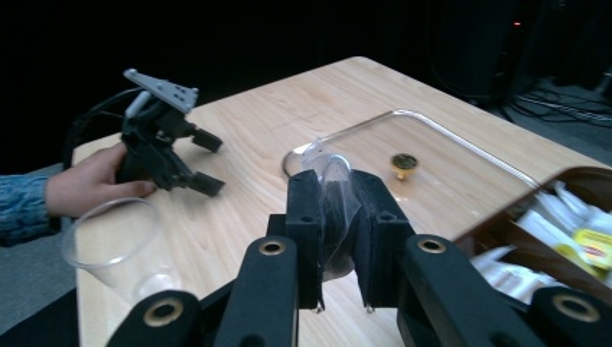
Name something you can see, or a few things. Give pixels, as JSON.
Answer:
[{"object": "small clear packet", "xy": [332, 190]}]

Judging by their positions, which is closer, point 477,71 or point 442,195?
point 442,195

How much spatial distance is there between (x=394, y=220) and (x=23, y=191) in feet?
1.39

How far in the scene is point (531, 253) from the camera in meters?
0.27

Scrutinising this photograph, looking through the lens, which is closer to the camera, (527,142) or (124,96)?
(124,96)

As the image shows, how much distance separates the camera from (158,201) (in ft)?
1.32

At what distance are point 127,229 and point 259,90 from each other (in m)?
0.36

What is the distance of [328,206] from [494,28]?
1.72 meters

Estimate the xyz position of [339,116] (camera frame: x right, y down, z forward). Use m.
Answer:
(0.058, -0.095, 0.526)

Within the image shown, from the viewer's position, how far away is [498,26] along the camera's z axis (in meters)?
1.42

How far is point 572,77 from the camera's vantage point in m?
1.90

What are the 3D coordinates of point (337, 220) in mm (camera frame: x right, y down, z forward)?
(9, 14, 94)

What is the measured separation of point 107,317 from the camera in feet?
0.94

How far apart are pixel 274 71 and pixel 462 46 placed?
0.93m

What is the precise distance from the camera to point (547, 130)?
162.2 centimetres

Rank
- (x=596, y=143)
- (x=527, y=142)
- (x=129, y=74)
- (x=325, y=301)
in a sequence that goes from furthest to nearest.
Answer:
1. (x=596, y=143)
2. (x=527, y=142)
3. (x=129, y=74)
4. (x=325, y=301)

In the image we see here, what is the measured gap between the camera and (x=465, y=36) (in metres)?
1.50

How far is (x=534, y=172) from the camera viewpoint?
0.39 metres
